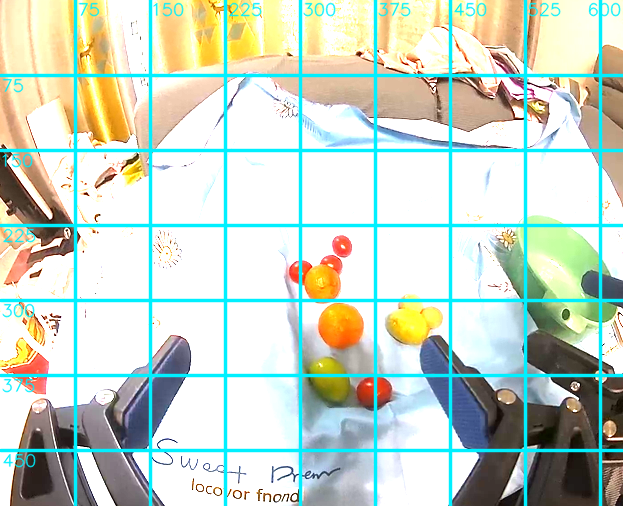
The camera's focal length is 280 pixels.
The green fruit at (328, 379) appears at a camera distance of 22.3 cm.
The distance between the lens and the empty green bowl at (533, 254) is 33.4 cm.
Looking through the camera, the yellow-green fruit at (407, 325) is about 25.8 cm away.
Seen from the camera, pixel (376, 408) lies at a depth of 20.6 cm.
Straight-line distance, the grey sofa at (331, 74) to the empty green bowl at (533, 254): 56.1 cm.
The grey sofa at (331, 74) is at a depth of 54.7 cm.
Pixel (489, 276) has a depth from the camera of 30.0 cm.
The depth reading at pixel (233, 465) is 18.0 cm.
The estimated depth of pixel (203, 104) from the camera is 50.2 cm.
